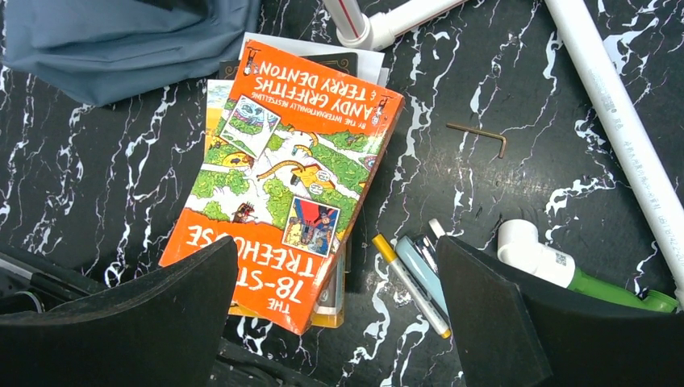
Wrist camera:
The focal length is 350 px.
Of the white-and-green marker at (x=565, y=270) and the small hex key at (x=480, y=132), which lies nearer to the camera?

the white-and-green marker

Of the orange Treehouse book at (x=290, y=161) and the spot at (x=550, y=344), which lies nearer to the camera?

the spot at (x=550, y=344)

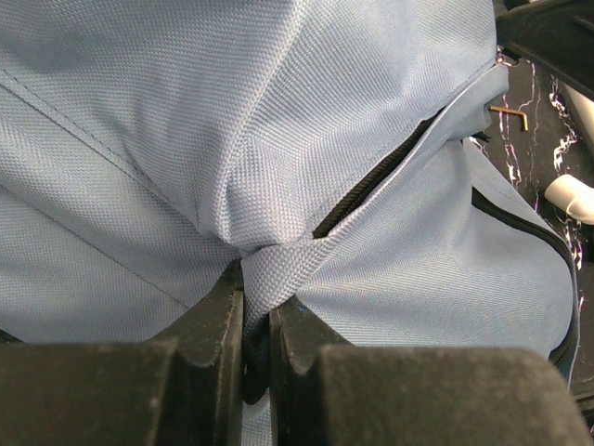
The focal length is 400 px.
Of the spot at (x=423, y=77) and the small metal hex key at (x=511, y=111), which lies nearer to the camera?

the spot at (x=423, y=77)

